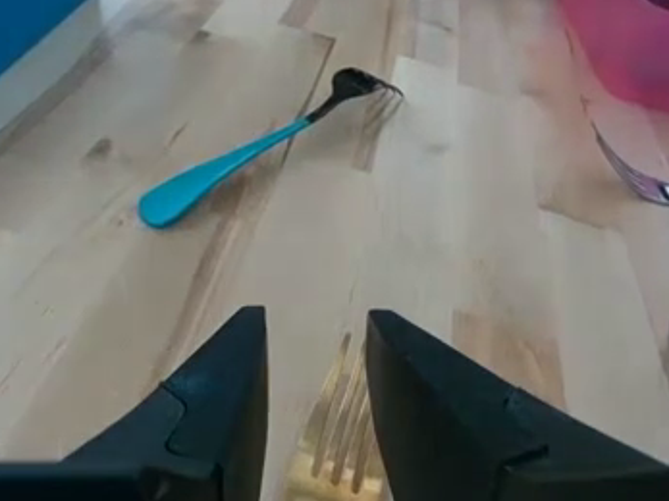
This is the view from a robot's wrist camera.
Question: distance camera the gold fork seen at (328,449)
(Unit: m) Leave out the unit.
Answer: 0.202

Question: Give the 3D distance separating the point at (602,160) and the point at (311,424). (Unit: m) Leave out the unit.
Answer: 0.276

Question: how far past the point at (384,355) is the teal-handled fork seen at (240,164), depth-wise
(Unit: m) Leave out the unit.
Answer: 0.194

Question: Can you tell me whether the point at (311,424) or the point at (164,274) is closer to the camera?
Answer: point at (311,424)

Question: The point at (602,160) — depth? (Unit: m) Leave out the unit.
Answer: 0.395

